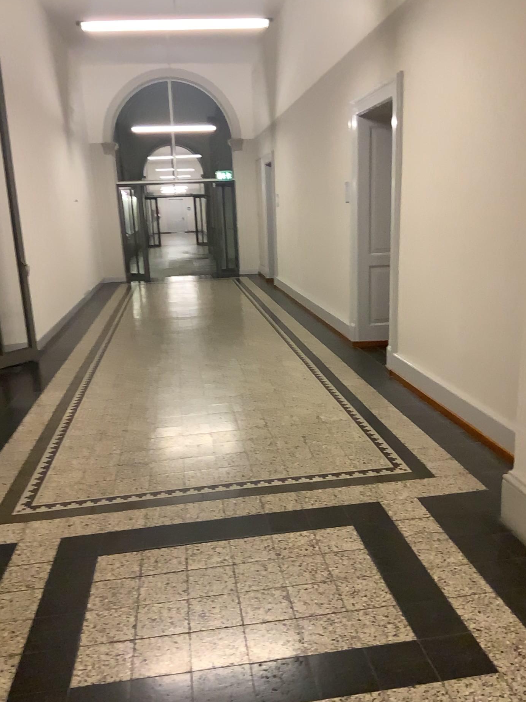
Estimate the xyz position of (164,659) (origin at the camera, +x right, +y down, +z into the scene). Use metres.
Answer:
(-0.34, 1.07, 2.12)

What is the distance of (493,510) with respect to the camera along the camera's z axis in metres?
3.01

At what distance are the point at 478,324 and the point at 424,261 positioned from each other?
91 cm

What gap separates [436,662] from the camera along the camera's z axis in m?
2.06

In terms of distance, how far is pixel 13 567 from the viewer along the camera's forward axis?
270 cm

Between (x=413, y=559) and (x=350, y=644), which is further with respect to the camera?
(x=413, y=559)

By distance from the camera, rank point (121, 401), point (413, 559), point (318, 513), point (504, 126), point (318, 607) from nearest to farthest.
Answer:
point (318, 607) < point (413, 559) < point (318, 513) < point (504, 126) < point (121, 401)

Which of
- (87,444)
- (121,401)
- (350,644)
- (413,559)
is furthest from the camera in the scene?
(121,401)

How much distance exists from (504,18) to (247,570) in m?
3.11

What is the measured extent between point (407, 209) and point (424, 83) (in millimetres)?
898

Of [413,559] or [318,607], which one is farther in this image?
[413,559]

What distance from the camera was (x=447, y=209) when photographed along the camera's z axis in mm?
4096

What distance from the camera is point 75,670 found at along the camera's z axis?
2.09m

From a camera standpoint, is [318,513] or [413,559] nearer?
[413,559]

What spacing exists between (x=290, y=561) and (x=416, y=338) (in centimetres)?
254

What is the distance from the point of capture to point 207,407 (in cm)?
462

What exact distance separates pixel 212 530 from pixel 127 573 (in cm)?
48

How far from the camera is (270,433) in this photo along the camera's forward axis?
13.4 ft

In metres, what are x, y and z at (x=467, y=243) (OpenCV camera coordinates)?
(1.29, -0.67, 3.82)

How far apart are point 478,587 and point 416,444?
57.5 inches

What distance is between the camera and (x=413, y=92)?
4.54 meters

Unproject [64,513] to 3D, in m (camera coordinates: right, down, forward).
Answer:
(-1.03, 0.84, 3.15)

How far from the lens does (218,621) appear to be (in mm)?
2296
